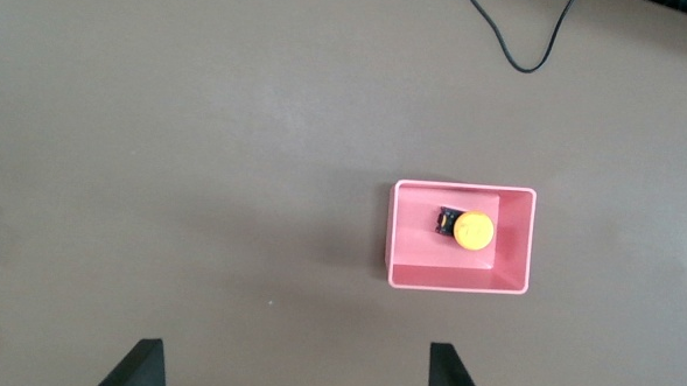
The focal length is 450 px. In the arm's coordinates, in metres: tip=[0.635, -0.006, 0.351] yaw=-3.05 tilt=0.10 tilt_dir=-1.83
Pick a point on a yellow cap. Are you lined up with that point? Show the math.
Yellow cap: pixel (474, 225)
Spot straight below the gripper: (307, 234)
Offset right in the picture ≈ 0.162 m
Offset up in the picture ≈ 0.016 m
Picture right, in the arm's axes = (cos(yaw), sin(yaw)) = (cos(-3.05), sin(-3.05)) = (-0.996, -0.091)
Picture up, in the arm's axes = (-sin(yaw), cos(yaw)) = (0.091, -0.996)
Move = offset right · picture right + offset up · picture up = 0.162 · (-0.996, -0.091) + 0.016 · (0.091, -0.996) = (-0.160, -0.031) m
New position = tip + move = (0.635, -0.006) + (-0.160, -0.031) = (0.475, -0.037) m
Length of the move = √((-0.160)² + (-0.031)²) = 0.163 m
Lined up (within 0.02 m)? 0.163 ≥ 0.02, so no
